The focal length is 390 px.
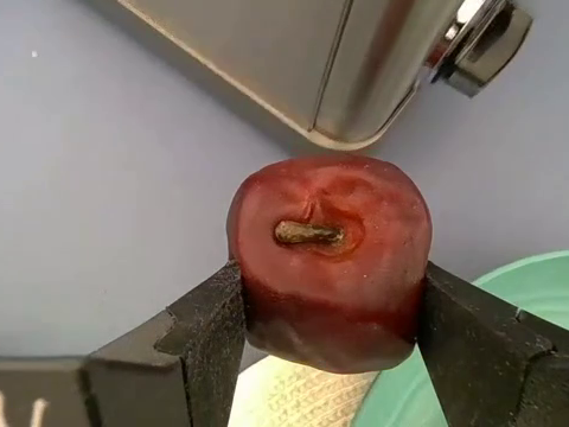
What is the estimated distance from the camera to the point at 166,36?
197 mm

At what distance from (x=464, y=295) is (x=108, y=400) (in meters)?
0.07

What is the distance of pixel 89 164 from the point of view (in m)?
0.20

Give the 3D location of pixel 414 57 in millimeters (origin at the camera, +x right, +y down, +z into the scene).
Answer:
(44, -53, 131)

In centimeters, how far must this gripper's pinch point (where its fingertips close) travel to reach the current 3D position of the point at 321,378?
9.0

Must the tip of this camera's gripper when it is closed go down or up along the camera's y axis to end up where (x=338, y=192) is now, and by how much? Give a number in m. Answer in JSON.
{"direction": "up", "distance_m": 0.026}

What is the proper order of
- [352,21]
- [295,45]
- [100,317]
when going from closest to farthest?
1. [352,21]
2. [295,45]
3. [100,317]

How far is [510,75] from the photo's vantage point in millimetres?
242

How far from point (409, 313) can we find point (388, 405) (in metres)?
0.08

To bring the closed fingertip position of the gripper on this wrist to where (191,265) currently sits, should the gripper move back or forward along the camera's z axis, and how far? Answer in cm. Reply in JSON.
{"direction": "forward", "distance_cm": 8.2}

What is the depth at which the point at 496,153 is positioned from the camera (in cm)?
22.3

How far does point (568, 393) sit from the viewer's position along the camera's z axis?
0.162ft

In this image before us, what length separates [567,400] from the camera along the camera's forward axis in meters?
0.05

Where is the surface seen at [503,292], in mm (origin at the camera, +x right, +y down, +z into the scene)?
(95, 34, 164)

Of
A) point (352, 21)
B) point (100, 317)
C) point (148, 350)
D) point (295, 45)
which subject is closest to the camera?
point (148, 350)

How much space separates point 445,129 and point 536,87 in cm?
7.4

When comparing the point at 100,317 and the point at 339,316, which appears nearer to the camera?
the point at 339,316

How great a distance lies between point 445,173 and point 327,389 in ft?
0.43

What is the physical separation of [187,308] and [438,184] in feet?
0.58

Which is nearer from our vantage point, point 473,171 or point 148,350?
point 148,350

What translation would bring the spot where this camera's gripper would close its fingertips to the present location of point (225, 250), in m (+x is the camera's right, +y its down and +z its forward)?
(-0.042, -0.001, 0.085)

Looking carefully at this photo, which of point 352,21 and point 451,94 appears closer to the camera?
point 352,21

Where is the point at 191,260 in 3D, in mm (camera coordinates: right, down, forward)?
(-46, 23, 192)

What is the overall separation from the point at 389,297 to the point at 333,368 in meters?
0.03

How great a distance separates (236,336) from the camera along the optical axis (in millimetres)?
90

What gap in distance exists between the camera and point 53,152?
20.5cm

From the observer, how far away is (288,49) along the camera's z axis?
147mm
